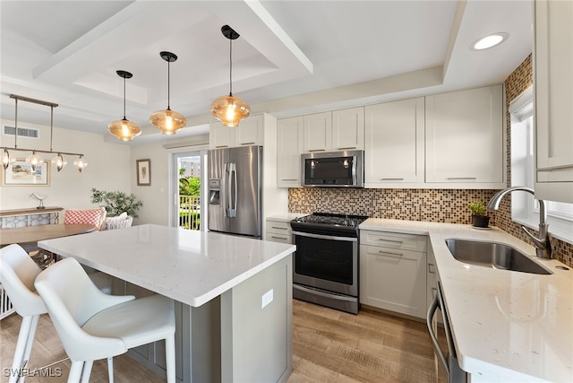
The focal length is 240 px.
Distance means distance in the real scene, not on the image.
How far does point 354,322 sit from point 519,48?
8.37 ft

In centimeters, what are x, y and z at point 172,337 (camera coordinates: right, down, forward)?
(-55, 70, 115)

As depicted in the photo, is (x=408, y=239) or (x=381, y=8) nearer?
(x=381, y=8)

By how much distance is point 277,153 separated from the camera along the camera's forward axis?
3328 mm

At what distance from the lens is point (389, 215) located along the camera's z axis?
295 centimetres

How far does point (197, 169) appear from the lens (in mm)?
4883

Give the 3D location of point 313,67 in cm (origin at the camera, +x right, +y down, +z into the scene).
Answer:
(26, -119, 229)

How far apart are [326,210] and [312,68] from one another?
181cm

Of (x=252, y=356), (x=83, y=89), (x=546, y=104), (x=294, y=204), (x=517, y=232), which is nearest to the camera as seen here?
(x=546, y=104)

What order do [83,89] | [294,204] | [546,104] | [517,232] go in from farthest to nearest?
[294,204], [83,89], [517,232], [546,104]

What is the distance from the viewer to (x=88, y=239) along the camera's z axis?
194 cm

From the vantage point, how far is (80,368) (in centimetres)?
105

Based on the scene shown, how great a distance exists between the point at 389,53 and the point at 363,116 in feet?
2.65

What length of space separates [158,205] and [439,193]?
5.25 metres

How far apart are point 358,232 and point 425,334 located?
105cm

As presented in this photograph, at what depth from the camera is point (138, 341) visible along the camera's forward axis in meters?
1.06

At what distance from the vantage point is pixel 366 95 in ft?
8.34

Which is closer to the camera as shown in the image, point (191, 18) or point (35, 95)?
point (191, 18)

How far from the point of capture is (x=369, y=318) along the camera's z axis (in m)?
2.41

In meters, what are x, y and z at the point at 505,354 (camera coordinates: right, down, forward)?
(0.59, 0.44, 0.64)

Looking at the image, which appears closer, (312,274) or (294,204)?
(312,274)

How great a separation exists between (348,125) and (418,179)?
0.99 meters

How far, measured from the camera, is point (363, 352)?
1922 millimetres
